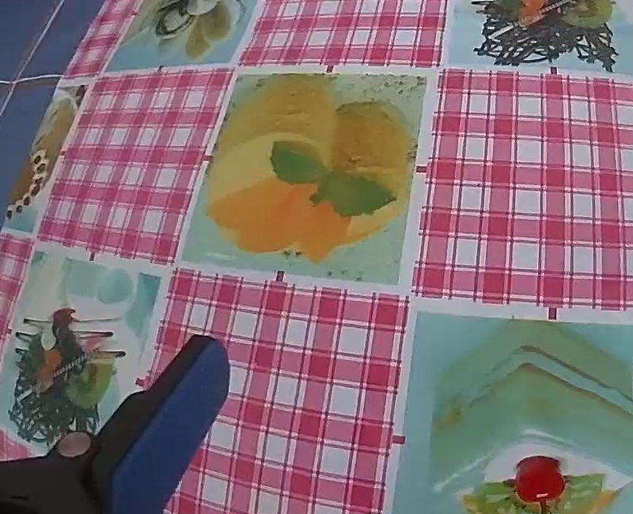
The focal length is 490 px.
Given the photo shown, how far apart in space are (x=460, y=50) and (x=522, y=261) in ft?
0.400

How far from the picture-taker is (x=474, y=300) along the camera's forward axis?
19.8 centimetres

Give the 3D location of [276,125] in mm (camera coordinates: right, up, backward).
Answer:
(-23, 69, -255)

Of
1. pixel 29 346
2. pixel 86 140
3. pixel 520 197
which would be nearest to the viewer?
pixel 520 197

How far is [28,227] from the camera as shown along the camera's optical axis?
292 millimetres

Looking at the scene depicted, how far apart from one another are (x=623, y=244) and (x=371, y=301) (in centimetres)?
11.5

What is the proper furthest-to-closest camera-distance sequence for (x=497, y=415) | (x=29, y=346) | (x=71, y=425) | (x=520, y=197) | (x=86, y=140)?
(x=86, y=140), (x=29, y=346), (x=71, y=425), (x=520, y=197), (x=497, y=415)

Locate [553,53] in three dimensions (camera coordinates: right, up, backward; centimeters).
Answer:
(12.3, 10.7, -22.1)

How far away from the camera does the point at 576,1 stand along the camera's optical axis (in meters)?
0.228

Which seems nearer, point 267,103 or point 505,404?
point 505,404

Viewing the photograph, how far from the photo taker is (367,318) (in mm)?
209

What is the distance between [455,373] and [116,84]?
281mm

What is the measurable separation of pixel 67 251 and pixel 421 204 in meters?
0.210

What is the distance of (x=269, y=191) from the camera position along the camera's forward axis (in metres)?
0.244

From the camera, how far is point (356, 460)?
190mm

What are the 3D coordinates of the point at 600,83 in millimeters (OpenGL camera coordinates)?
(143, 88, -208)

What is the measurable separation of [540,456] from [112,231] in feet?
0.798

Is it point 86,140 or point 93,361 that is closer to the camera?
point 93,361

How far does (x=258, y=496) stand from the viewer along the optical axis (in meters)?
0.196

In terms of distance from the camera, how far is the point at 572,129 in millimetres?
206

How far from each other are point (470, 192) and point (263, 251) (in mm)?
101

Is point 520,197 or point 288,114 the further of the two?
point 288,114

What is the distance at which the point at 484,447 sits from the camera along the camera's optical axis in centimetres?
17.7
